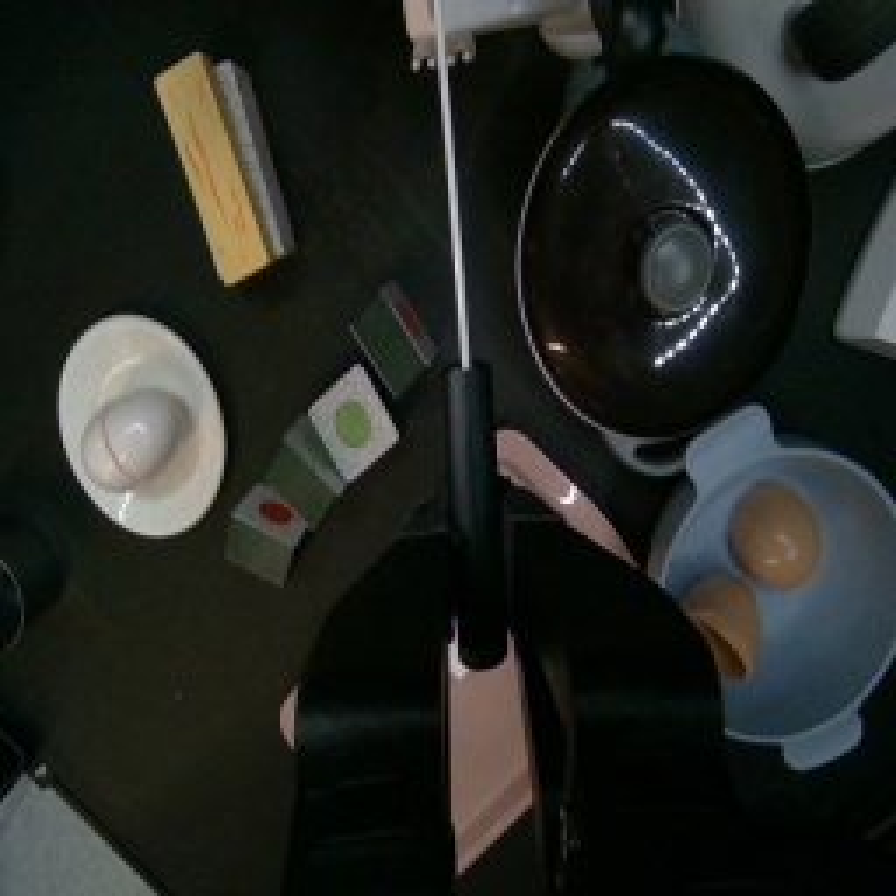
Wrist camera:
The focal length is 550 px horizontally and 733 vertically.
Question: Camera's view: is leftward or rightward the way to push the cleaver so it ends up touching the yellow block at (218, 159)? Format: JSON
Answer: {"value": "leftward"}

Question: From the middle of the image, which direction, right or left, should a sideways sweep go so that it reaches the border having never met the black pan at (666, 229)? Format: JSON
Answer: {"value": "left"}

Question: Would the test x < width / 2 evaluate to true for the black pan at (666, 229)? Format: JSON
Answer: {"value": "no"}

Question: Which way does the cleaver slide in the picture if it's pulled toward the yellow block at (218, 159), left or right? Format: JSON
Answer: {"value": "left"}

